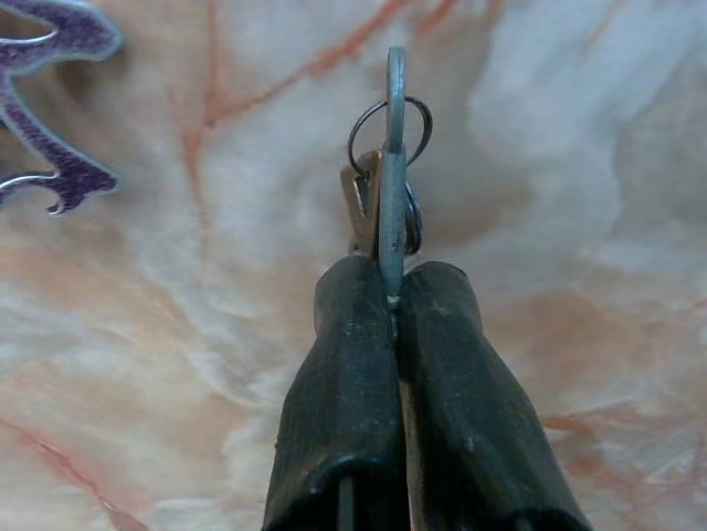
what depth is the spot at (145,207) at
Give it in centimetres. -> 12.6
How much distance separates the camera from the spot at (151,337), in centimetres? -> 16.1
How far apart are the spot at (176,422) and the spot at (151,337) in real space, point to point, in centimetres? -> 5.3
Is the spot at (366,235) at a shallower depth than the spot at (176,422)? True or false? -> True.
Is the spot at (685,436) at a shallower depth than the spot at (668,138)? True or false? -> False.
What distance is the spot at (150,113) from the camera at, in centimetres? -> 11.1
